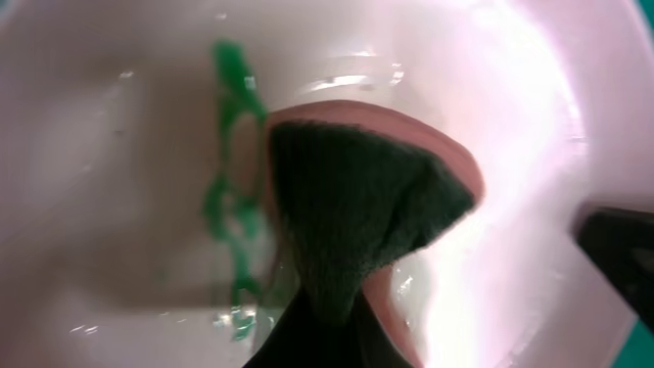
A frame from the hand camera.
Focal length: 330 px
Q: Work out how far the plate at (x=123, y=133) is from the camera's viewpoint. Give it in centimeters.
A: Roughly 8.3 centimetres.
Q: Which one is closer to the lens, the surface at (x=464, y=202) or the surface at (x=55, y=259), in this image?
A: The surface at (x=55, y=259).
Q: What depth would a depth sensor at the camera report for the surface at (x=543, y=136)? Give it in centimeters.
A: Roughly 10.9 centimetres.
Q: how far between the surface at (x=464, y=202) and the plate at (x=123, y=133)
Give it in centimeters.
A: Roughly 10.1 centimetres.
